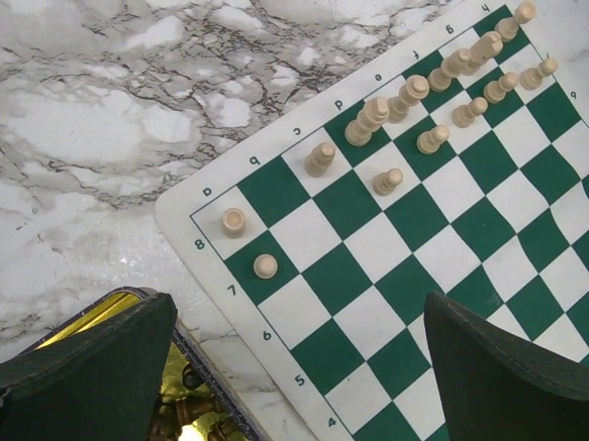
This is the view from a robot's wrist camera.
- remaining fingertip advance to the board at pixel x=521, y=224 in cm? Leave out the unit.
= 14.4
- You're trying to reach the pale pawn at pixel x=533, y=76. Move left or right?
= right
- Say whether the arm needs to shift left or right to align with the board.
= right
